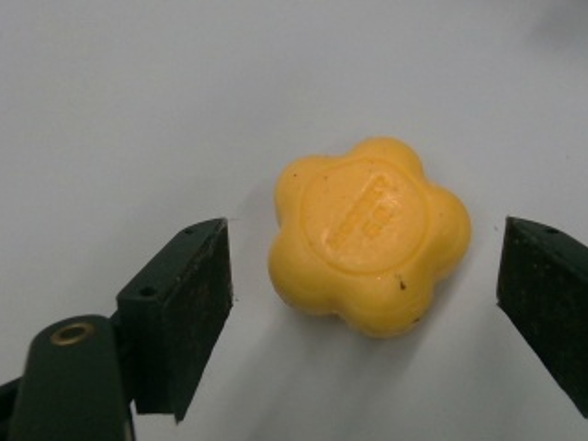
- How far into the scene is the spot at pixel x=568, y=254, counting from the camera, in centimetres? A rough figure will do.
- That's 7 centimetres.
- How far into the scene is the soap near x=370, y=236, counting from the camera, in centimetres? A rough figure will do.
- That's 12 centimetres.
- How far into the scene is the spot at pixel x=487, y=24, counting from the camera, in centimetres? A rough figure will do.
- That's 18 centimetres.
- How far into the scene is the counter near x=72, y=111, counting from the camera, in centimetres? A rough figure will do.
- That's 20 centimetres.
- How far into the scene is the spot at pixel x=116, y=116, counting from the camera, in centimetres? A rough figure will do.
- That's 19 centimetres.
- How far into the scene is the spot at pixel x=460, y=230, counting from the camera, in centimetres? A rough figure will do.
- That's 12 centimetres.
